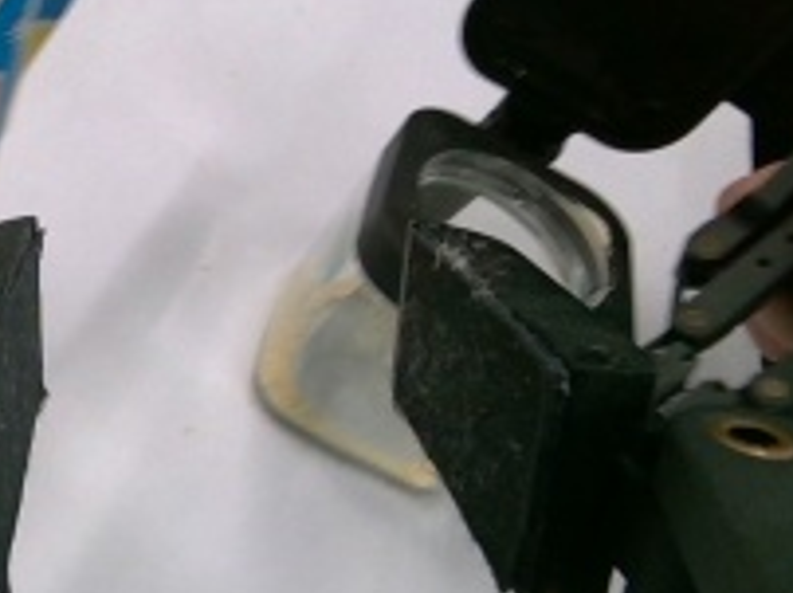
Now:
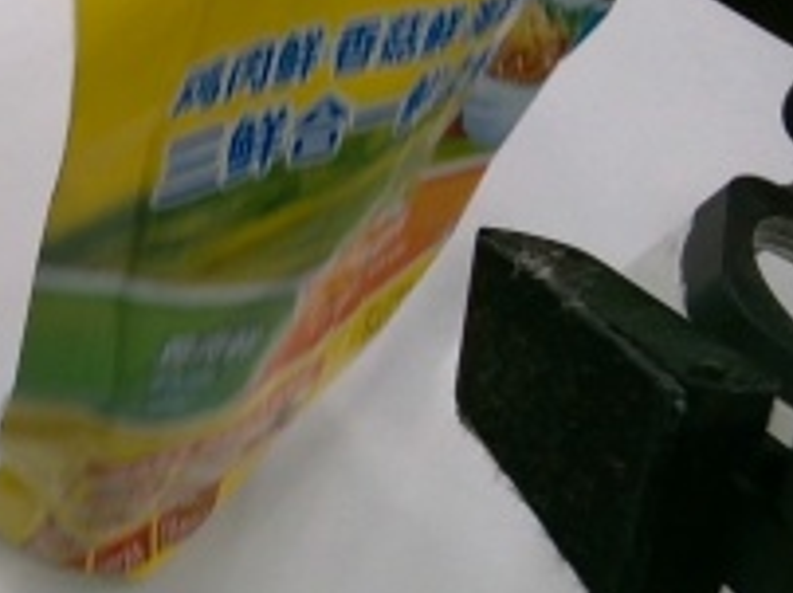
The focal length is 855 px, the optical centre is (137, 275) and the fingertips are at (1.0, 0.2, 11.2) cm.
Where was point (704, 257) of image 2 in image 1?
[381, 192]
